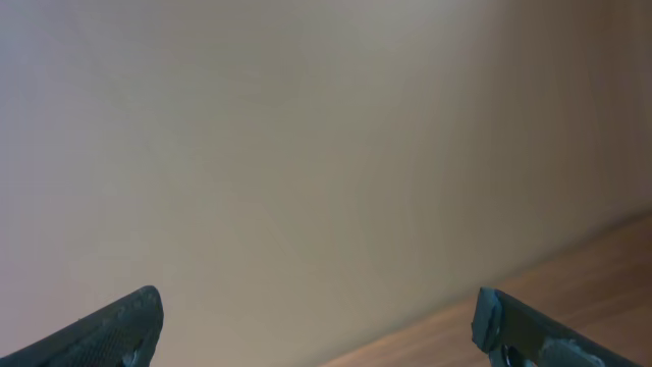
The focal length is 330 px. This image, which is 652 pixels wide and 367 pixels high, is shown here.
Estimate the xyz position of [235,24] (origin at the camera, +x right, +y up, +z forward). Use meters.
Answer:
(-0.114, 0.208, 0.432)

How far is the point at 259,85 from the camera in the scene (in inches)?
17.94

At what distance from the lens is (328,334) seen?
57.8 cm

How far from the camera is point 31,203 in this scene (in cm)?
45.7

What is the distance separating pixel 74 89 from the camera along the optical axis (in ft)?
1.404

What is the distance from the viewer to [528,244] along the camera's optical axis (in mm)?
580

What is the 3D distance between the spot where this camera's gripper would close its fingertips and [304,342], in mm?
540

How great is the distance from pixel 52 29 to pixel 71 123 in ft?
0.382

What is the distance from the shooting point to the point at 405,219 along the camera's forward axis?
0.539 metres

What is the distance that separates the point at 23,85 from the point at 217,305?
404 millimetres

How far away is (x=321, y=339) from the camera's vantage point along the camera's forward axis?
0.579m

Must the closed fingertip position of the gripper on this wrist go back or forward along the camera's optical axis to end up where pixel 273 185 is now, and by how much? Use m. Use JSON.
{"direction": "forward", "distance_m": 0.400}

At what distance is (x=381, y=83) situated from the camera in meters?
0.476

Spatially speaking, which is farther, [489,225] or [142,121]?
[489,225]

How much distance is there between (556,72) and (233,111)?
49.1cm

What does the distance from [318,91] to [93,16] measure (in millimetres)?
298

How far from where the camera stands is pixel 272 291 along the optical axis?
1.776ft

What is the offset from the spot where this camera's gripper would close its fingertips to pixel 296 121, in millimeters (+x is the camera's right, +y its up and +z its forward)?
(-37, 122, 381)

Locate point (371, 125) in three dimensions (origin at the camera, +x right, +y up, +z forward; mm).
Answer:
(72, 84, 491)

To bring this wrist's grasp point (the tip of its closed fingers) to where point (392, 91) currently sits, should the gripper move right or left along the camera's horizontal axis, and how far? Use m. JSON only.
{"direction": "right", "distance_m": 0.102}

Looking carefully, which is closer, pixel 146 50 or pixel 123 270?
pixel 146 50

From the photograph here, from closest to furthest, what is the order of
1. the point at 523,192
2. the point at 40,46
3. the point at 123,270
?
1. the point at 40,46
2. the point at 123,270
3. the point at 523,192

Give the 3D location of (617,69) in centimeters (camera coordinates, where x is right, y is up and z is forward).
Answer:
(46.1, 17.6, 51.1)

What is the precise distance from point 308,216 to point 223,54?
0.855 ft

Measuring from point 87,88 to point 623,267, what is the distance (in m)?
0.819

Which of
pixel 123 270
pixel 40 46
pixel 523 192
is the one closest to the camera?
pixel 40 46

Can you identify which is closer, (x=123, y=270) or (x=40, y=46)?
(x=40, y=46)
